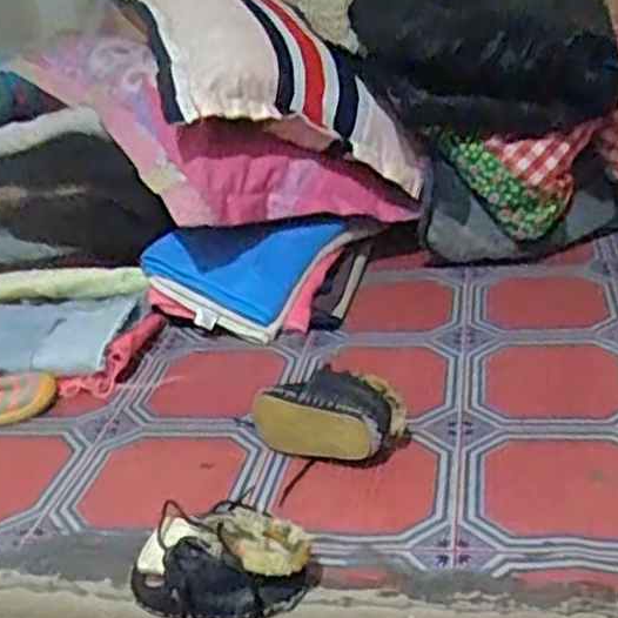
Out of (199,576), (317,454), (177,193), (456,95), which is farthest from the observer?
(456,95)

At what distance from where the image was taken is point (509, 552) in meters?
0.57

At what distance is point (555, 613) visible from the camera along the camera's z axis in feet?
1.71

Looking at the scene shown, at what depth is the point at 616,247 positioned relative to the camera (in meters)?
1.04

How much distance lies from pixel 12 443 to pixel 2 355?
140 mm

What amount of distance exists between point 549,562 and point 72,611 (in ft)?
1.10

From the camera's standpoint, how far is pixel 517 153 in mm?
955

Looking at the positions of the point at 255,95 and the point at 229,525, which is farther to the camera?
the point at 255,95

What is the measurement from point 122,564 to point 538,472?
13.03 inches

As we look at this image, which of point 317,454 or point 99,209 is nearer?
point 317,454

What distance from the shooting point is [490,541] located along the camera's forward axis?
586 mm

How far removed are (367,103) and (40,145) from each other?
39.3 cm

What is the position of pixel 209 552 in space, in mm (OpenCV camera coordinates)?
(-65, 161, 541)

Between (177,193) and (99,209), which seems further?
(99,209)

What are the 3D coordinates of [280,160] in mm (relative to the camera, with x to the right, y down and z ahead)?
(-31, -159, 956)

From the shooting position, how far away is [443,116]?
3.277ft

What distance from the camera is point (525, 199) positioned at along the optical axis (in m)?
0.97

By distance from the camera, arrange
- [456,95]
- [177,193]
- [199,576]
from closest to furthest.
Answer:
[199,576] < [177,193] < [456,95]

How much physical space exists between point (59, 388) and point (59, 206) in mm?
264

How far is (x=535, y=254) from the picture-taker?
1.03 meters

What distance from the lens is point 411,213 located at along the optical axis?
1.03m

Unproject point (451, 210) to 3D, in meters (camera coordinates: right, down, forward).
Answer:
(0.169, -0.112, 1.012)

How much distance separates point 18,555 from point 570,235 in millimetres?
730
